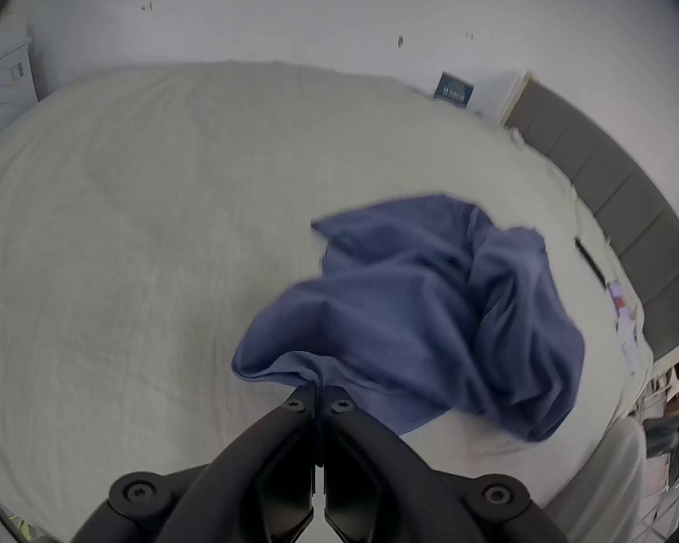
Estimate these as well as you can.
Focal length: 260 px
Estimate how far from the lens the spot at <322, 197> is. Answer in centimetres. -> Around 27.7 cm
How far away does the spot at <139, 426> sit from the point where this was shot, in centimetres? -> Around 11.3 cm
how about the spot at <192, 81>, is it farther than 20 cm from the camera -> Yep
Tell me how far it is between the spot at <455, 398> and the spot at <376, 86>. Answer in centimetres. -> Around 84.5 cm
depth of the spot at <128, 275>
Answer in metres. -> Around 0.166 m
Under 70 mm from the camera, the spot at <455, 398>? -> Nope
